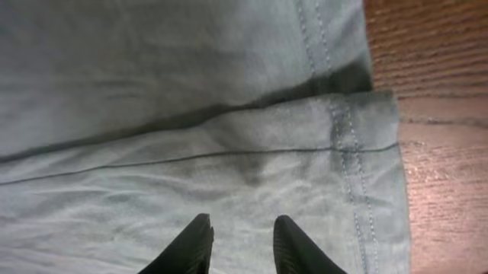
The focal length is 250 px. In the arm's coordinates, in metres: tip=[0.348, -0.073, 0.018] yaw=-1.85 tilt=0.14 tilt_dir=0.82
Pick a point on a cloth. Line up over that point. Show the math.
Cloth: pixel (187, 109)
Where the gripper would land: (248, 190)
Error right in the picture ≈ -0.028 m
Error up in the picture ≈ 0.038 m
Picture right, in the arm's axes = (cos(yaw), sin(yaw)) = (cos(-1.85), sin(-1.85)) = (-0.276, -0.961)
Picture up, in the arm's axes = (-sin(yaw), cos(yaw)) = (0.961, -0.276)
Move = error right * picture right + error up * picture up = -0.028 * (-0.276, -0.961) + 0.038 * (0.961, -0.276) = (0.044, 0.016) m
Target = tip + move = (0.348, -0.073) + (0.044, 0.016) = (0.392, -0.057) m
Distance to move = sqrt(0.044^2 + 0.016^2) = 0.047 m
Lined up to begin with (within 0.02 m)? 0.047 >= 0.02, so no
